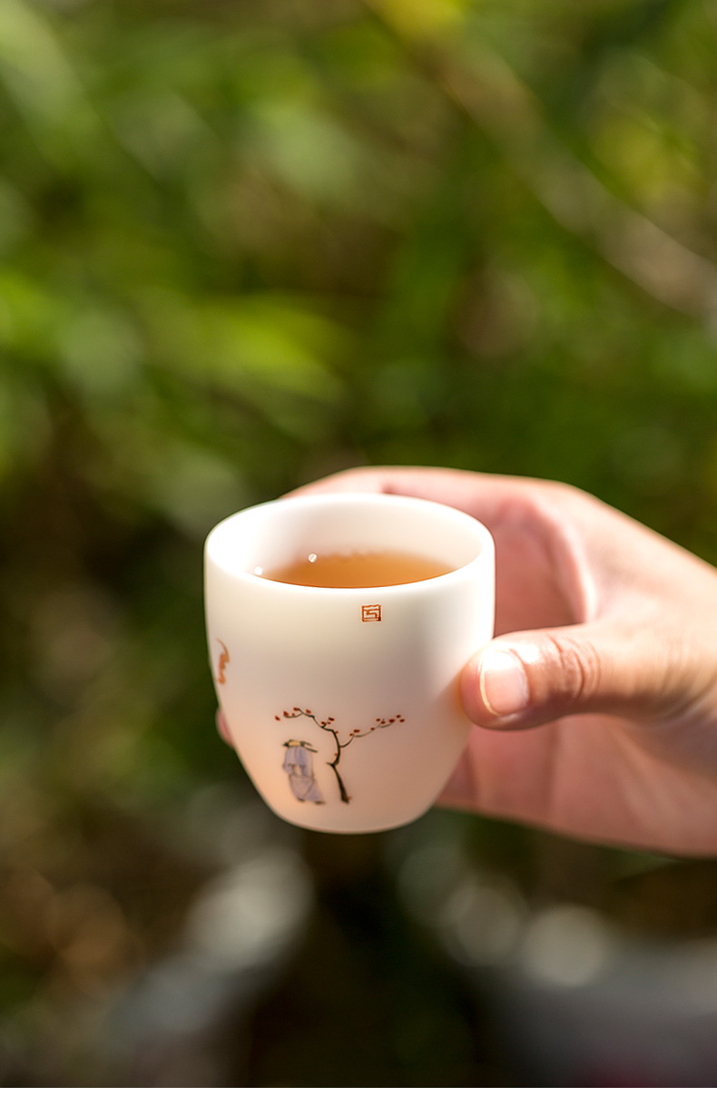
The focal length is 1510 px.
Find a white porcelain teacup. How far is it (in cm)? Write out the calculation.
Position in the image: (347, 654)
Opposite edges: (343, 831), (349, 494)
Apparent span = √((349 − 343)² + (831 − 494)²) = 337 px
Physical span ≈ 7.6 cm
Distance from the camera = focal length × physical span ÷ apparent span = 1510 × 7.6 ÷ 337 = 34.1 cm
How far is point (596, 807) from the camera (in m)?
0.46
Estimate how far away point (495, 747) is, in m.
0.47
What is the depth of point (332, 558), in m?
0.39
